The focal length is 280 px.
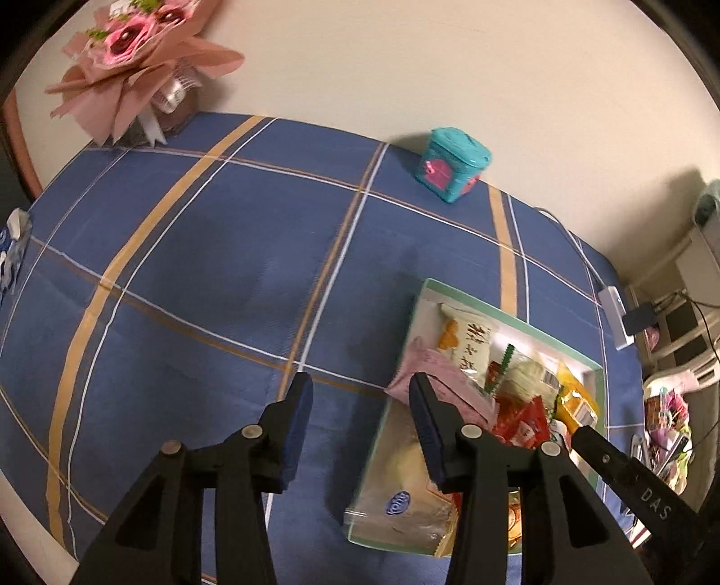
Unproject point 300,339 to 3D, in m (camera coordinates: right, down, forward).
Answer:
(-0.049, 0.025, 0.230)

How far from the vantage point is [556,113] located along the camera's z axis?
0.877 ft

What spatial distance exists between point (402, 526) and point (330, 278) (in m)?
0.217

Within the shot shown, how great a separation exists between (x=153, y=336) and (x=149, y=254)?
0.318ft

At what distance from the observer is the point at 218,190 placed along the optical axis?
0.285 m

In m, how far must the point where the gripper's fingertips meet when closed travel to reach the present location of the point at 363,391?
0.097

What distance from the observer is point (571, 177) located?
0.348m

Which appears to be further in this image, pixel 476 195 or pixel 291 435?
pixel 476 195

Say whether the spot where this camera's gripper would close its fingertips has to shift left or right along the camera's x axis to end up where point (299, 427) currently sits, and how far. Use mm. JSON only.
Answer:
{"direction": "left", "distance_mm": 19}

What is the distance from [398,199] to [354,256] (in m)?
0.119

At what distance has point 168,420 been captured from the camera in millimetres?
172

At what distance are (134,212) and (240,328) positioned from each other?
0.753 ft

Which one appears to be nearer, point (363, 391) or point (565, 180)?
point (363, 391)

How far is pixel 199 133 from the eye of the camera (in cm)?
33.8

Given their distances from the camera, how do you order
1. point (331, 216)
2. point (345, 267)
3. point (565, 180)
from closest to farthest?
point (345, 267)
point (331, 216)
point (565, 180)

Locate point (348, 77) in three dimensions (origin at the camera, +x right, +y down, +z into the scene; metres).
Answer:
(-0.017, -0.358, 0.317)

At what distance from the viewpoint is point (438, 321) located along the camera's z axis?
0.260m

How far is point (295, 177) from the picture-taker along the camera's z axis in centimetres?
31.7

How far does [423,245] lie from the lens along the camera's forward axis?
1.009 ft

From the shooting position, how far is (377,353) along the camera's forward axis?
9.40 inches

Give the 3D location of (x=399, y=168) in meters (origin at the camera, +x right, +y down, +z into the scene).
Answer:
(0.061, -0.210, 0.373)

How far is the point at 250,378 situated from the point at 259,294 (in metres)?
0.077

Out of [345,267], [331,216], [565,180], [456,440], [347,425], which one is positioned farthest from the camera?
[565,180]

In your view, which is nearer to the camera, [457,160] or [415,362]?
[415,362]

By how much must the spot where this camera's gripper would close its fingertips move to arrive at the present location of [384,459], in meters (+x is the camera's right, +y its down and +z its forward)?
(0.019, 0.073, 0.047)

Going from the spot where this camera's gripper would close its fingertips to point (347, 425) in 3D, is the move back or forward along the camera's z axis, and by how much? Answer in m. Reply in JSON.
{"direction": "forward", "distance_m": 0.075}

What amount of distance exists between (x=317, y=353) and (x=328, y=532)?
151 millimetres
